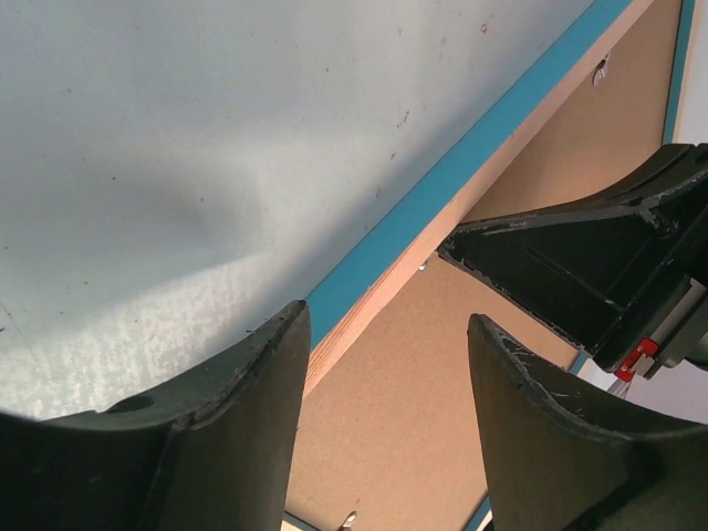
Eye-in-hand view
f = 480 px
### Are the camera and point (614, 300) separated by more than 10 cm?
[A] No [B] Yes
B

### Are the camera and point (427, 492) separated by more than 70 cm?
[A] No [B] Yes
A

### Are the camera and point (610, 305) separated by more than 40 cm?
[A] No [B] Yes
A

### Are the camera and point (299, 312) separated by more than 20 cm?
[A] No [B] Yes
A

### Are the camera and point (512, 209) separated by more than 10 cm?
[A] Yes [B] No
A

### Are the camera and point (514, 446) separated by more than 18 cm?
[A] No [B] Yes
A

